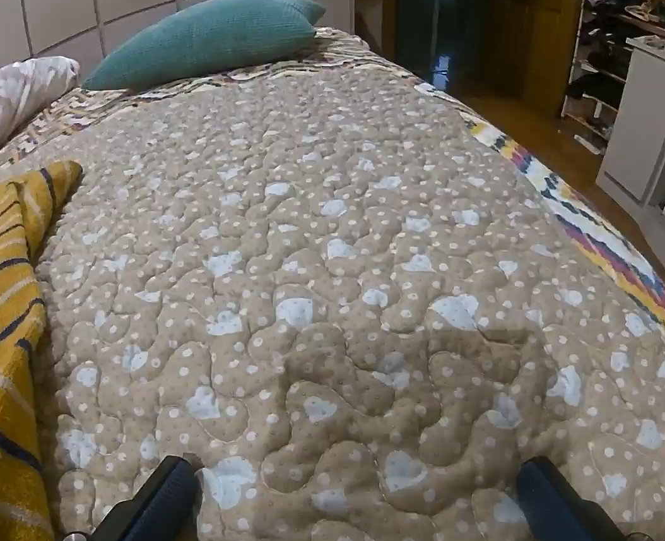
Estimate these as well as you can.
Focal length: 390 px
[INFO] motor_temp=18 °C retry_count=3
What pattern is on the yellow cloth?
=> Dark and pale stripes
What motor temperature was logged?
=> 18 °C
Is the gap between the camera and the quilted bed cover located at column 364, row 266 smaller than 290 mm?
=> yes
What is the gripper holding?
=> The gripper isn't holding anything.
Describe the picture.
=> A bed with a beige quilted cover, a teal pillow and a yellow striped cloth is seen from just above, with a wooden floor and shelves in the background.
